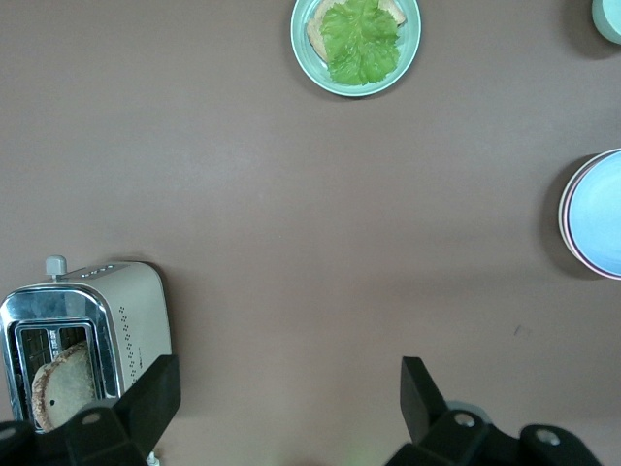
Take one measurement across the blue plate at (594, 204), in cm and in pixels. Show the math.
True span ≈ 16.6 cm
Edges: (593, 163), (593, 269)
Span in pixels = 269 − 163 = 106 px
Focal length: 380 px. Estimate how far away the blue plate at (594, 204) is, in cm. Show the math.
Depth = focal length × true span ÷ span in pixels = 380 × 16.6 ÷ 106 = 59.5 cm
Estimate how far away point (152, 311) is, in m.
0.604
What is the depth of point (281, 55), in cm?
60.6
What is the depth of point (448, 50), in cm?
59.7
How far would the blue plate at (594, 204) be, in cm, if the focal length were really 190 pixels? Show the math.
Depth = focal length × true span ÷ span in pixels = 190 × 16.6 ÷ 106 = 29.8 cm
